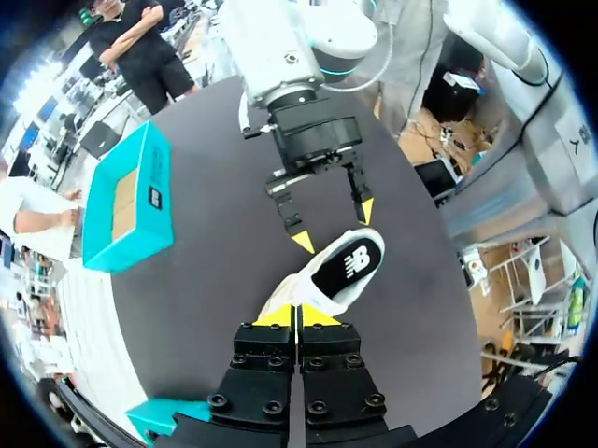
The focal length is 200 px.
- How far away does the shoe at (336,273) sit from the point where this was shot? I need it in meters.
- I'd estimate 0.326 meters.
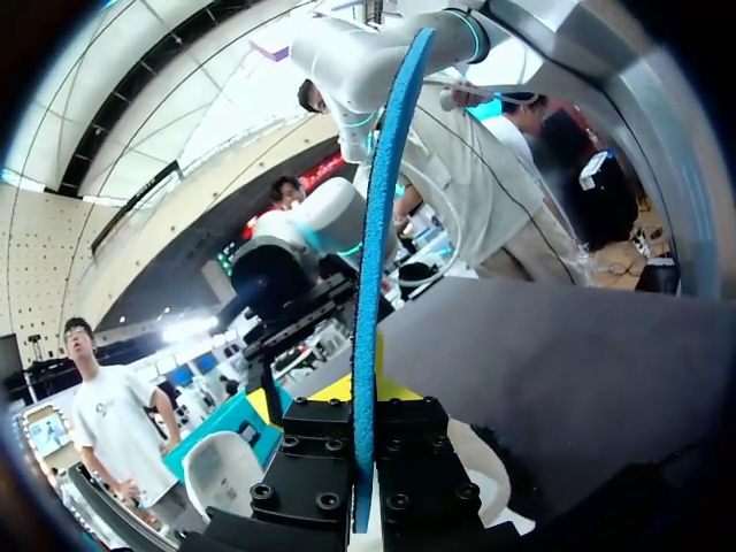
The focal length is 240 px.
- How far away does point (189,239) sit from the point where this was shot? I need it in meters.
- I'd estimate 4.976 meters.
